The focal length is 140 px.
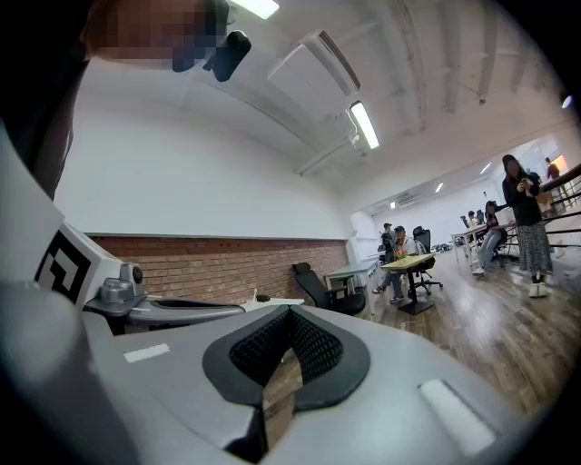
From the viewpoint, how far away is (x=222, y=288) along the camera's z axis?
1.15 meters

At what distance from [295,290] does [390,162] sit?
355.8 cm

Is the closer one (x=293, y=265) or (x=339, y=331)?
(x=339, y=331)

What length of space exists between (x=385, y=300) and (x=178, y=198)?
3.24 meters

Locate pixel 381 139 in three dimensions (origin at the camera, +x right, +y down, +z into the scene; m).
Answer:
(2.123, -2.247, 2.492)

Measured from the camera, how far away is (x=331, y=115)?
5.911 feet

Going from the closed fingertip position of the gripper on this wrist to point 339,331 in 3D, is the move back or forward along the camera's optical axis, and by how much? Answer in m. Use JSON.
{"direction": "back", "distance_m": 0.040}

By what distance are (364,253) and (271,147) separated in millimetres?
3994

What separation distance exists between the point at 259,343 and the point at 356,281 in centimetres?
362.9

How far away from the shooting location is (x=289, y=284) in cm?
172.5

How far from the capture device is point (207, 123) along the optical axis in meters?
1.34

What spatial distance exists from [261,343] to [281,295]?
1656 millimetres

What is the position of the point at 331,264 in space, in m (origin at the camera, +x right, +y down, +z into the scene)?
(0.812, 0.593, 2.653)

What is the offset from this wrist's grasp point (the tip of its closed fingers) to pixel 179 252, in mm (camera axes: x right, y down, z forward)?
(-939, 98, 865)

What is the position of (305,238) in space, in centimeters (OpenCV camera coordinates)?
(22.0, 5.1, 210.2)

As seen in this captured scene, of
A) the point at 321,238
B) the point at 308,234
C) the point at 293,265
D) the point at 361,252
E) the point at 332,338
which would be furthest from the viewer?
the point at 361,252

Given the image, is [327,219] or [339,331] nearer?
[339,331]

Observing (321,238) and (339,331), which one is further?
(321,238)

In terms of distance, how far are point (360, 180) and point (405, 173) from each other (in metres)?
1.13

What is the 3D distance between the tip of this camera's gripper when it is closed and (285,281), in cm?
168.7

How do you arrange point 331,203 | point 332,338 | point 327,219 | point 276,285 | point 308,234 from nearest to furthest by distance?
point 332,338
point 276,285
point 308,234
point 327,219
point 331,203

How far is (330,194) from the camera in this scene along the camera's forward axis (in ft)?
11.49

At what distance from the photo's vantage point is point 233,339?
6.0 cm

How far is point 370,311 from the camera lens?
1.78 m

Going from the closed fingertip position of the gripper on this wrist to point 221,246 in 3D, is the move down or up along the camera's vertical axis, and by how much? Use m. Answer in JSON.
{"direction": "down", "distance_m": 0.060}

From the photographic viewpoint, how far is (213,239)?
4.041 ft

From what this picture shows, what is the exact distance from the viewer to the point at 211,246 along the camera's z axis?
1192 millimetres
